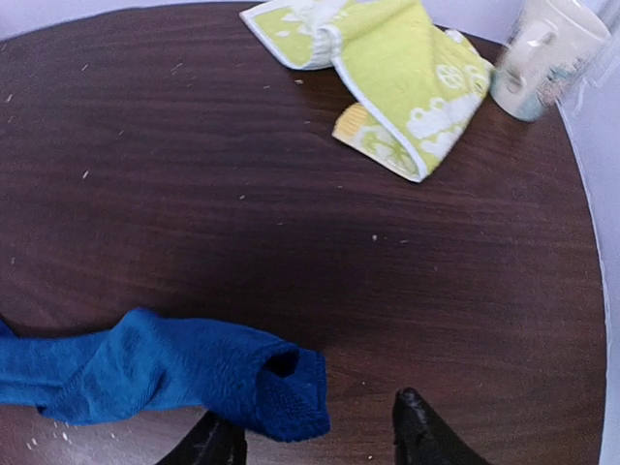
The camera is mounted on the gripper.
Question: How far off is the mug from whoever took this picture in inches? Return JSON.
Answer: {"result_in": 7.6}

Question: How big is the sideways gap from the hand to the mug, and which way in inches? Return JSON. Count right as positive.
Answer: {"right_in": 8.3}

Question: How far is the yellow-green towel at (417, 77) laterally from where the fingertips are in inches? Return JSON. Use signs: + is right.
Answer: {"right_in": 3.5}

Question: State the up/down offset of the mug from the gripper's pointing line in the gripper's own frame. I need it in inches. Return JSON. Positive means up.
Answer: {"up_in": 6.5}

